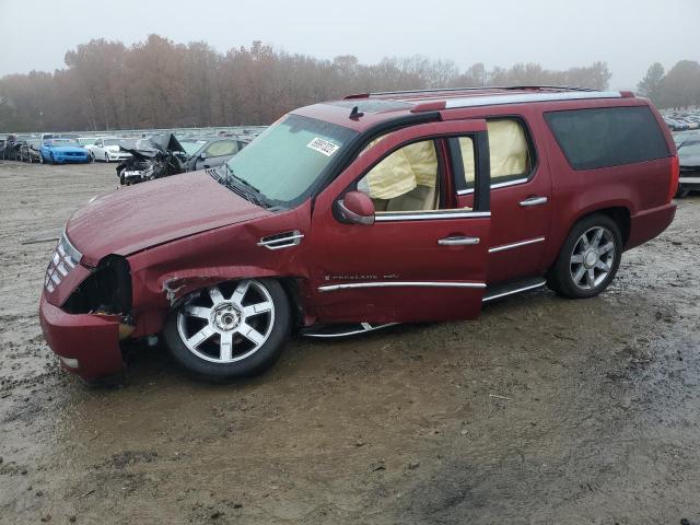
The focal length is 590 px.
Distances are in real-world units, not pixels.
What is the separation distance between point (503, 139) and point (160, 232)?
8.81ft

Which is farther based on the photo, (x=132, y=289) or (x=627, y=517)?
(x=132, y=289)

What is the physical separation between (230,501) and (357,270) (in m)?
1.74

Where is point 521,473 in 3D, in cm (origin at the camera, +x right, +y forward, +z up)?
(87, 302, -107)

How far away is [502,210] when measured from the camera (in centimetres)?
452

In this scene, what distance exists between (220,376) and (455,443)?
1505 mm

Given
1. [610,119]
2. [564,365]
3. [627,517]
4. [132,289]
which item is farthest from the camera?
[610,119]

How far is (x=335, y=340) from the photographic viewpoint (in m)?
4.52

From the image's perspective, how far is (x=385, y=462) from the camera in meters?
3.10

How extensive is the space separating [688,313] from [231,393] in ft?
13.0

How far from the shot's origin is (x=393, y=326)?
4.75 metres

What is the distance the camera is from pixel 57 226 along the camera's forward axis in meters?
9.68

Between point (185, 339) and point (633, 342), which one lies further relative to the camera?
point (633, 342)

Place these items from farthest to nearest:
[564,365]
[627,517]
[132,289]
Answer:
[564,365]
[132,289]
[627,517]

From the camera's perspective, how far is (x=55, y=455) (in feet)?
10.4

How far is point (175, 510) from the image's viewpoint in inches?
108

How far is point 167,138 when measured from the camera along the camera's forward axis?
13156 mm

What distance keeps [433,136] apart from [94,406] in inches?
111

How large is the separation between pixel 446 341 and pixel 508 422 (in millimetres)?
1130

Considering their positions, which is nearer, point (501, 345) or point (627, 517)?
point (627, 517)

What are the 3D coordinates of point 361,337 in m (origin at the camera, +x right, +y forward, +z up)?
(0.09, 4.59, -0.58)

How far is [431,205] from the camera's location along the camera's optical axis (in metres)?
4.27

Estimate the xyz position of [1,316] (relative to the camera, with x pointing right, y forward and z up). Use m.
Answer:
(-3.02, 5.15, -0.47)
